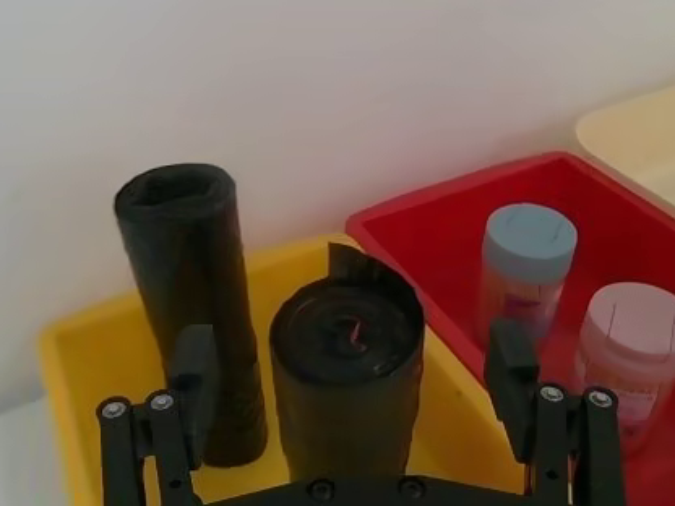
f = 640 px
please estimate depth for the garbage bag @ column 344, row 432
Give it in millimeters.
Answer: 181 mm from the camera.
Report the depth value at point column 310, row 33. Give it in millimeters.
Answer: Approximately 348 mm.
Give the depth of point column 544, row 297 relative to the camera. Give it in millimeters.
Answer: It's about 352 mm away.
